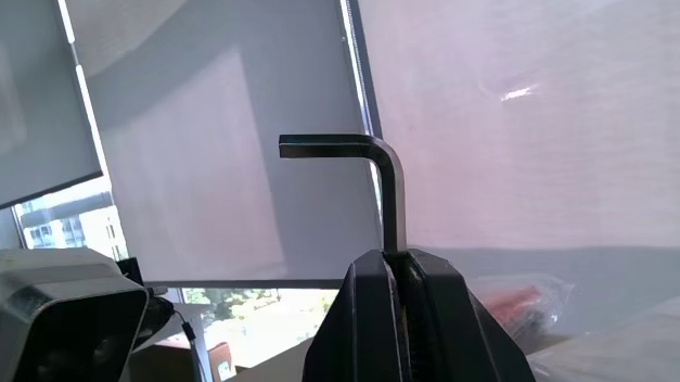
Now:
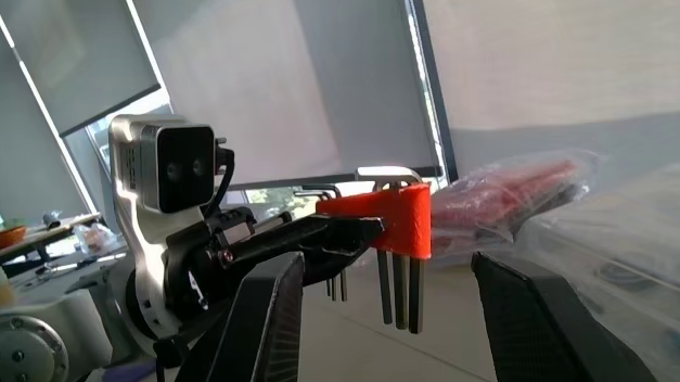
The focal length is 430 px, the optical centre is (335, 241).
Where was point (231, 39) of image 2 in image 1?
[184, 136]
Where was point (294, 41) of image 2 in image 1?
[249, 144]
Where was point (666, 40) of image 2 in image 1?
[613, 178]
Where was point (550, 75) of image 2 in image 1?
[505, 199]
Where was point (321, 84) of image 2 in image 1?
[274, 187]
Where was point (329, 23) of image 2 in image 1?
[287, 131]
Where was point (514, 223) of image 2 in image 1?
hidden
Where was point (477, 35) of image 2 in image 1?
[434, 156]
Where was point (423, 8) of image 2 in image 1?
[382, 126]
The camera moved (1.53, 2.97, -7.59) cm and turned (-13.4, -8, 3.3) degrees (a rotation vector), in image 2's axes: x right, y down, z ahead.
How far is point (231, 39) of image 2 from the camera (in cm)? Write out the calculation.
Same point in image 1: (184, 136)
Lens distortion: small
Corrected for the turn = (184, 136) rotated by (13.4, 8, -3.3) degrees = (230, 36)
Parallax in y = 36 − 39 = -3 px, too small to triangulate
Depth by eye ≈ 132.6 cm
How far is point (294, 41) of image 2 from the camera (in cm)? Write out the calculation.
Same point in image 1: (249, 144)
Lens distortion: small
Corrected for the turn = (249, 144) rotated by (13.4, 8, -3.3) degrees = (297, 37)
Parallax in y = 37 − 41 = -4 px, too small to triangulate
Depth by eye ≈ 114.2 cm
